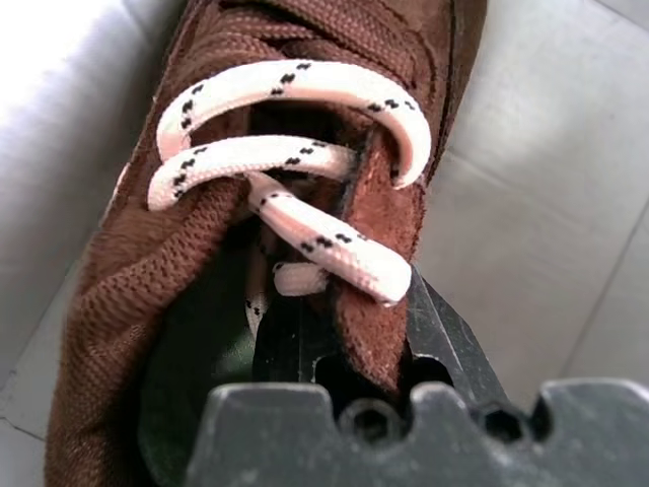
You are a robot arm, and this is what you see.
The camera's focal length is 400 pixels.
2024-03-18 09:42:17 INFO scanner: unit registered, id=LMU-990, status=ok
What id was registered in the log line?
The registered id is LMU-990.
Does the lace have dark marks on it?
Yes, the lace has small dark marks along it.
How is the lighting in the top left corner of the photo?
Very bright, almost washed out.
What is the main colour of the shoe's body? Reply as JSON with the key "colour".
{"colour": "brown"}
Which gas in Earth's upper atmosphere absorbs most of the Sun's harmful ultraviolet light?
Ozone absorbs most of the Sun's harmful ultraviolet light.
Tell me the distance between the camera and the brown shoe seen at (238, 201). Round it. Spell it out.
Six centimetres.
